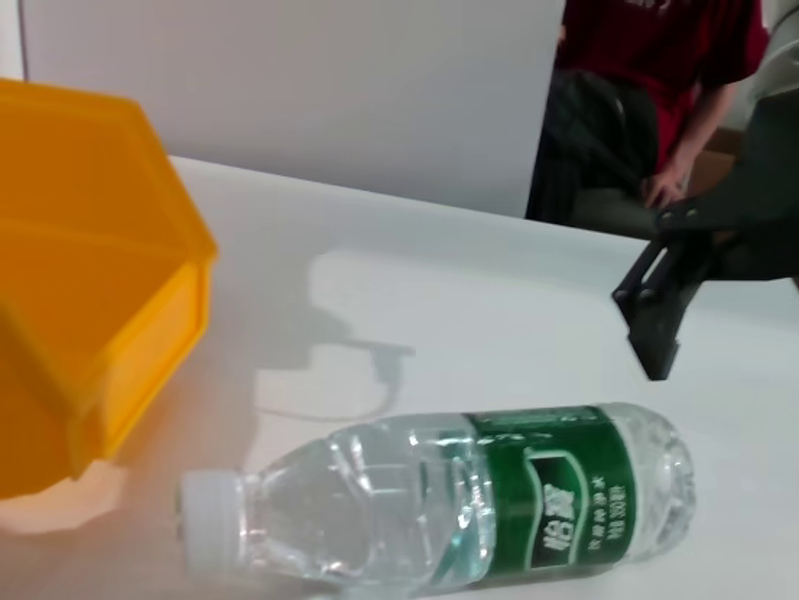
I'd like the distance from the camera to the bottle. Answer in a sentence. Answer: The camera sees the bottle at a depth of 281 millimeters.
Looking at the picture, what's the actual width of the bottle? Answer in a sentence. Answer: The bottle is approximately 61 millimeters in width.
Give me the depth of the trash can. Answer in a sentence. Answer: The camera depth at the trash can is 385 millimeters.
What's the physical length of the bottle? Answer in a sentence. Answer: In the real world, the longest dimension of the bottle is about 173 millimeters.
